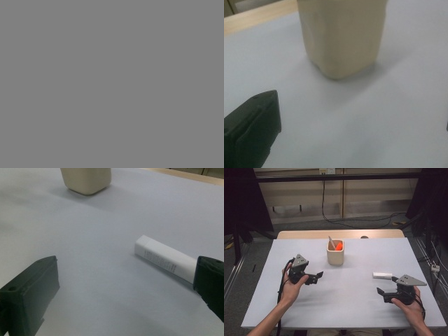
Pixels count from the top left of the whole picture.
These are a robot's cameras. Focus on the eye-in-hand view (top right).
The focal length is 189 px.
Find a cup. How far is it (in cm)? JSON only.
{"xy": [342, 28], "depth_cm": 17.5}
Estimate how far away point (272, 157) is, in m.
0.171
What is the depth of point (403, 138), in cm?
18.7
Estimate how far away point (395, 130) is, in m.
0.193
